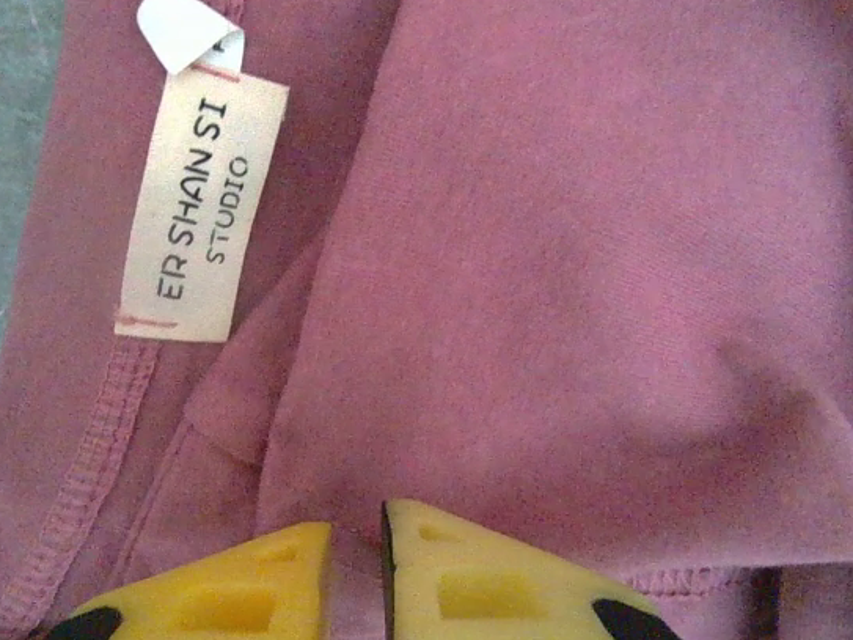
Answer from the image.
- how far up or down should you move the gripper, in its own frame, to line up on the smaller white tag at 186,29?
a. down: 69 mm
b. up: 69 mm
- b.
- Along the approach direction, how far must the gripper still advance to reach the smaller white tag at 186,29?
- 21 mm.
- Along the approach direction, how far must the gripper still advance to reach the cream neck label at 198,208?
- 17 mm.
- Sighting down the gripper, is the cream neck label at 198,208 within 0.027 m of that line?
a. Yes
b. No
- b.
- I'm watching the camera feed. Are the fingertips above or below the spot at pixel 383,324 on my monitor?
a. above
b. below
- b.
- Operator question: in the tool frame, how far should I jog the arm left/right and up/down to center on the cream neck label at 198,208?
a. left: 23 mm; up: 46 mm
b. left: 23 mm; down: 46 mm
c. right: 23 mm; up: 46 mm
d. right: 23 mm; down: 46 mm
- a.
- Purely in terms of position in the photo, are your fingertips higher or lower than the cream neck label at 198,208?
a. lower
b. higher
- a.
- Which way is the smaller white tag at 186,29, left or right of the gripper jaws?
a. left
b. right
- a.
